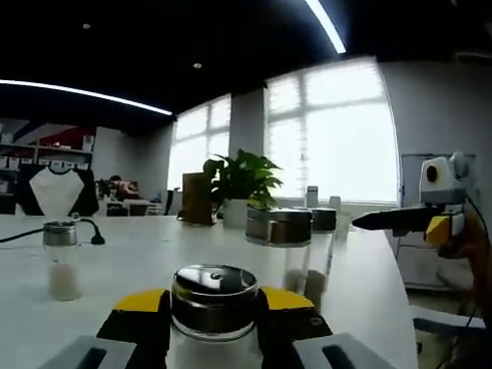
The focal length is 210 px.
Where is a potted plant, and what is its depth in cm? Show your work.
Location: (242, 178)
Edge pixels: (211, 197), (277, 178)
Size in the image = sqrt((277 - 211)^2 + (197 - 178)^2) = 69 px
Real size ≈ 31.5 cm
Distance = focal length * real size / size in the image = 210 * 31.5 / 69 = 95.9 cm
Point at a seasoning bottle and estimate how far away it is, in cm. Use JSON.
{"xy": [60, 234], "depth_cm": 18.6}
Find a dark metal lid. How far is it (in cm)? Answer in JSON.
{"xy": [211, 295], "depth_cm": 9.7}
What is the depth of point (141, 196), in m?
5.125
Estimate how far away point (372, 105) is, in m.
1.743
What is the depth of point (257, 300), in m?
0.100
